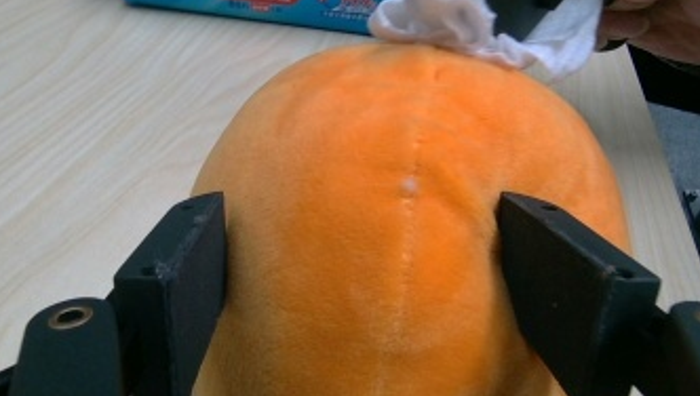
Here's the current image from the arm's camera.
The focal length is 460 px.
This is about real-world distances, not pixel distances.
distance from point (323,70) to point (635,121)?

~280 millimeters.

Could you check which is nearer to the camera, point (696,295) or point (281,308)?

Point (281,308).

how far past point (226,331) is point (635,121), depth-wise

~222 millimeters.

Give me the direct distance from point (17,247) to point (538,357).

~183 millimeters.

